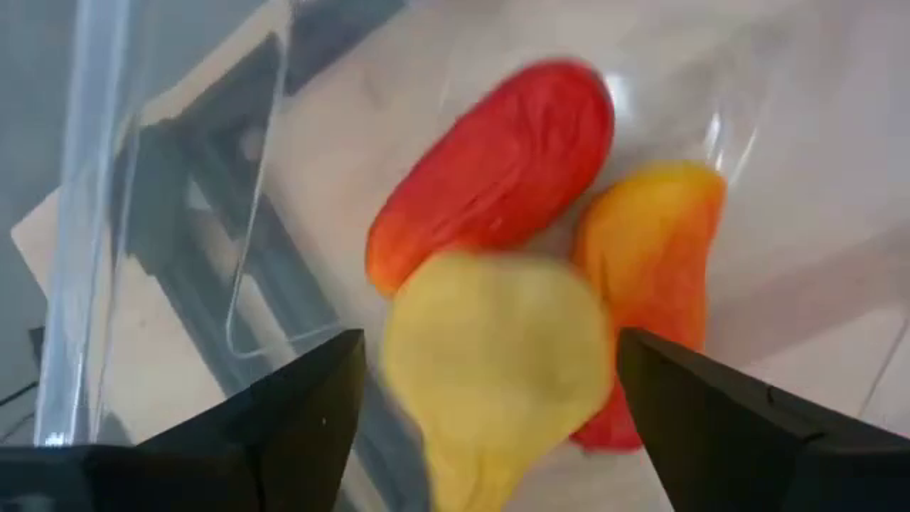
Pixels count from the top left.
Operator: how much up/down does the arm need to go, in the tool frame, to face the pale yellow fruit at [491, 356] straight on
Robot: 1.2 inches down.
